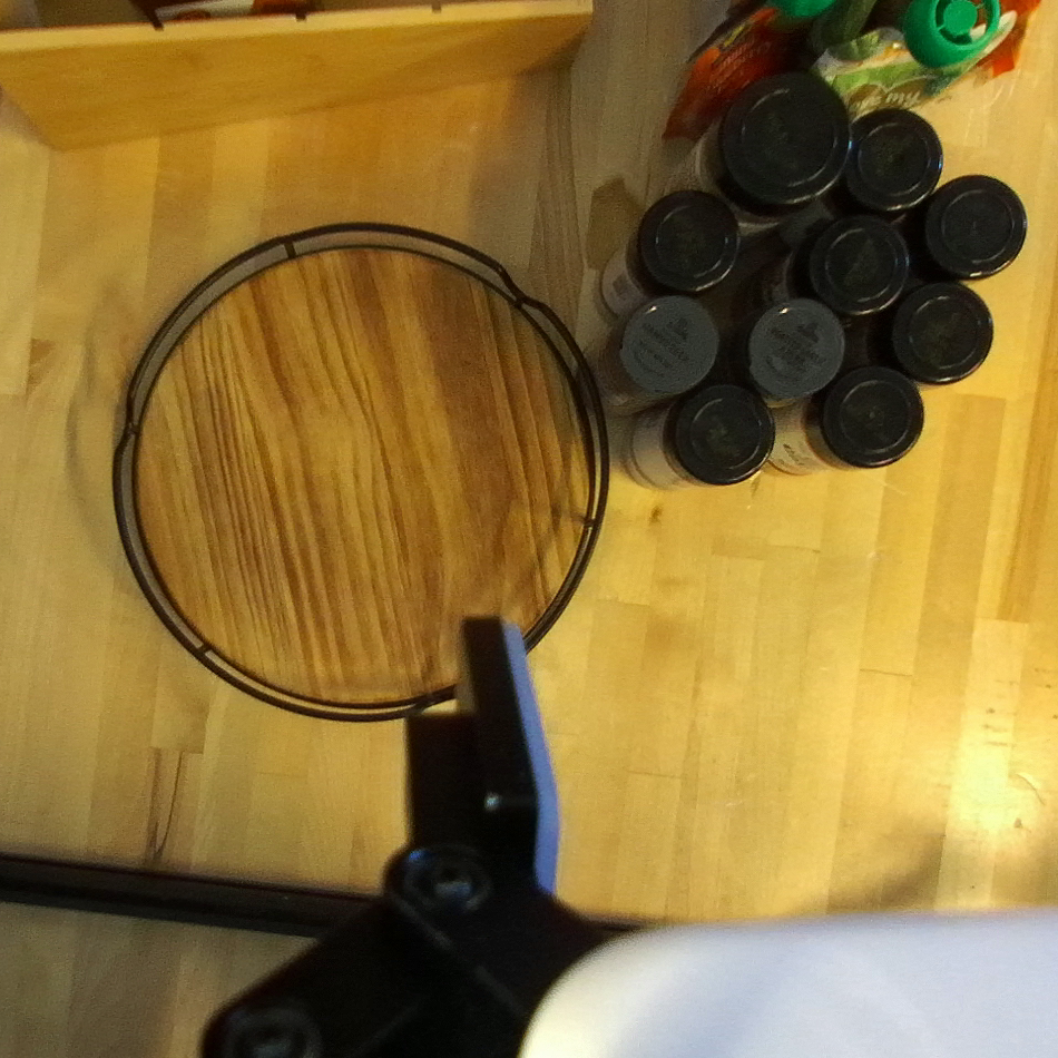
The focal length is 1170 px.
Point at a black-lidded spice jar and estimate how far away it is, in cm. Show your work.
Location: (674, 260)
Endpoints: (650, 205), (678, 293)
Size in the image = sqrt((678 - 650)**2 + (293 - 205)**2) = 92 px
Physical size ~ 4.0 cm
Distance = focal length * physical size / size in the image = 1170 * 4.0 / 92 = 50.9 cm
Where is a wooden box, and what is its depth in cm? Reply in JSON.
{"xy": [429, 21], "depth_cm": 51.6}
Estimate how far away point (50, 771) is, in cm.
62.2
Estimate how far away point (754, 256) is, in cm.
51.1
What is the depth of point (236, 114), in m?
0.588
